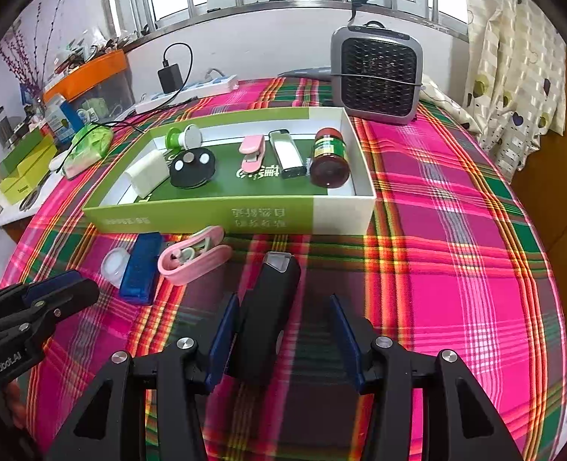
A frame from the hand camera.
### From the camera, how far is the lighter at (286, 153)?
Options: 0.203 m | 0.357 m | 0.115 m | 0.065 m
0.203 m

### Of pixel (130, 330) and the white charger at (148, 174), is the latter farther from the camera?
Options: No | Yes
Yes

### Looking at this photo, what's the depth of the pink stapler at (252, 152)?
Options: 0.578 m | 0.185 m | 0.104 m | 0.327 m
0.185 m

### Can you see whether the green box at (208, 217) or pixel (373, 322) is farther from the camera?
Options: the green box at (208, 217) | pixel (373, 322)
the green box at (208, 217)

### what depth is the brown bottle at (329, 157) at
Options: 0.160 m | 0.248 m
0.160 m

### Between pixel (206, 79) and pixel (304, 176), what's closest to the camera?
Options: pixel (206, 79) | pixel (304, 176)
pixel (304, 176)

